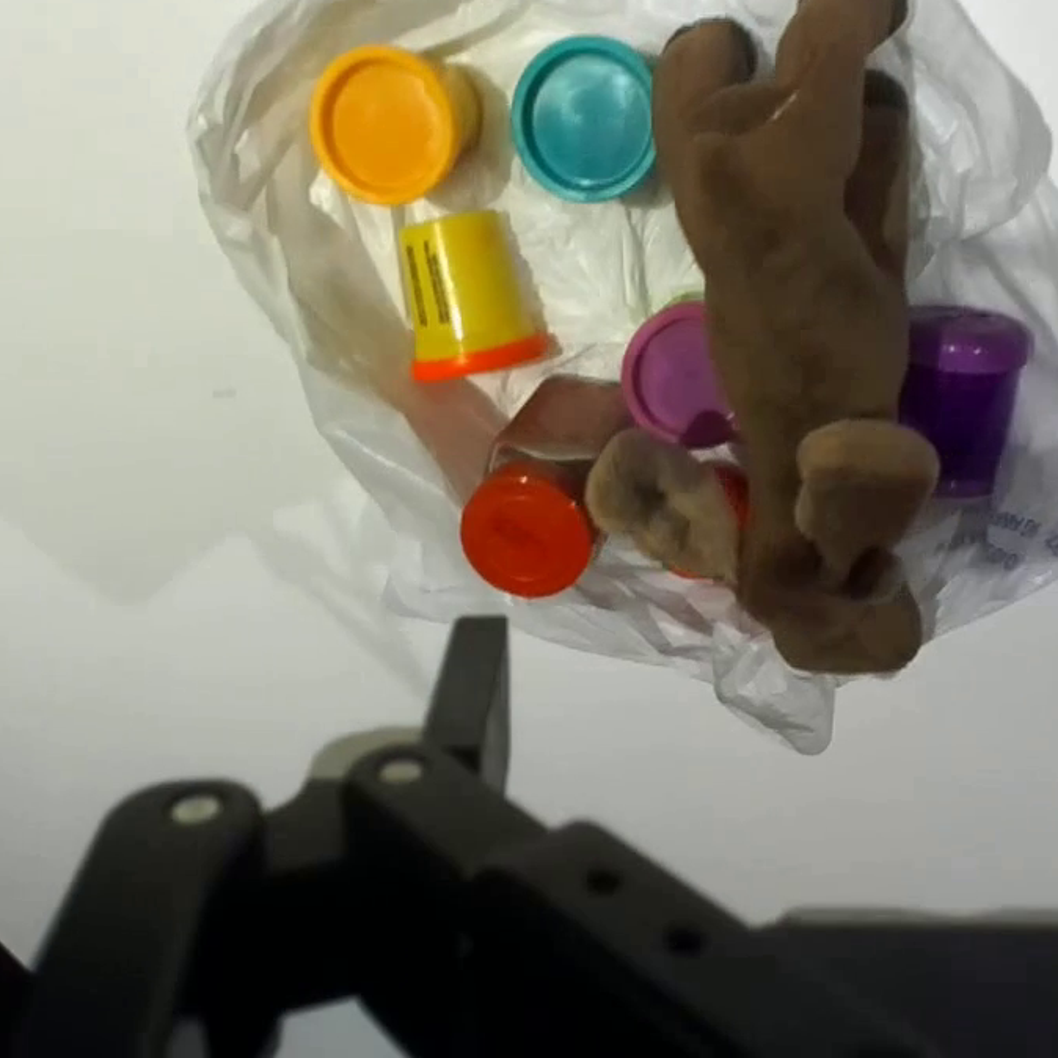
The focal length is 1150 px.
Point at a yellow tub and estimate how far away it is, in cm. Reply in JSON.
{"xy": [468, 291], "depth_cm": 41.4}
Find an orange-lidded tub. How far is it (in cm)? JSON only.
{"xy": [380, 126], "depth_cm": 38.7}
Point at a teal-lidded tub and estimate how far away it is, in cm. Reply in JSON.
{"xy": [584, 118], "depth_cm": 37.3}
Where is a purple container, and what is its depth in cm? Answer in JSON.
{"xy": [964, 399], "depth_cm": 39.6}
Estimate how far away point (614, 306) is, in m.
0.440
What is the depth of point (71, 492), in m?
0.538
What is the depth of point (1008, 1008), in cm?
8.6
